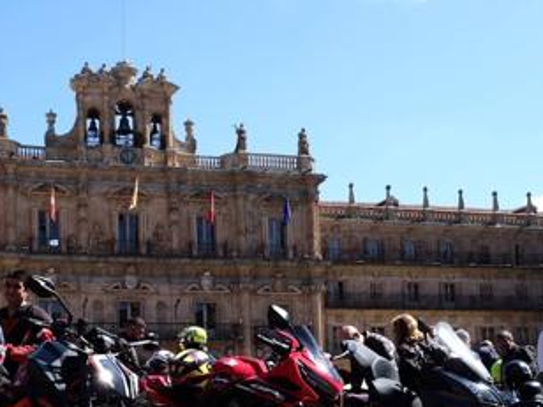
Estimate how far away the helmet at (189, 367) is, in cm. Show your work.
Opposite edges: (169, 365), (212, 365)
Actual span ~ 27.7 cm
Apparent span = 212 - 169 = 43 px
Focal length ~ 900 px
Distance = focal length * actual span / apparent span = 900 * 27.7 / 43 = 579.8 cm
